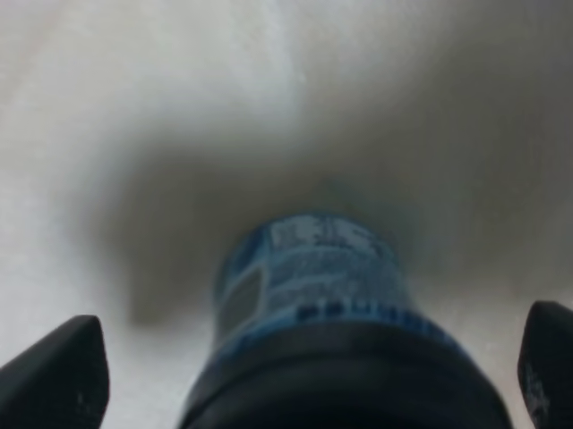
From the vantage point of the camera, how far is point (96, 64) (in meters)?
0.123

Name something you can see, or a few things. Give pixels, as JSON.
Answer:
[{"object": "jar", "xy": [309, 286]}]

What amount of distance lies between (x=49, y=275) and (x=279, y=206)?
5.9 centimetres

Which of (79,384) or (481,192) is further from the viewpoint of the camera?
(481,192)

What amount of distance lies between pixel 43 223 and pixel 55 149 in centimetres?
1.8

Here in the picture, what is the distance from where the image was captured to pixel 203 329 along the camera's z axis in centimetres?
14.1

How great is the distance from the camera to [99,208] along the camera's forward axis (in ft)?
0.431

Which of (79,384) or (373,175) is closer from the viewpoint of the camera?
(79,384)

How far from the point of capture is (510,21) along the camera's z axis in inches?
5.03

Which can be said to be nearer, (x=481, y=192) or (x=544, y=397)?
(x=544, y=397)

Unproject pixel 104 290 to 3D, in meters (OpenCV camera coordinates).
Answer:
(-0.047, 0.018, 0.136)

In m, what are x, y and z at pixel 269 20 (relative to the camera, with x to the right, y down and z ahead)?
(-0.005, -0.045, 0.123)

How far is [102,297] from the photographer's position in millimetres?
137

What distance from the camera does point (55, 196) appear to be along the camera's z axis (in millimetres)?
130

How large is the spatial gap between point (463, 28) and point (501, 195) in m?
0.042

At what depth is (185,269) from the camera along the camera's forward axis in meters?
0.137

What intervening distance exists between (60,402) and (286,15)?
0.307 feet

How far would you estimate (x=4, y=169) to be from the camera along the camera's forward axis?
0.418ft
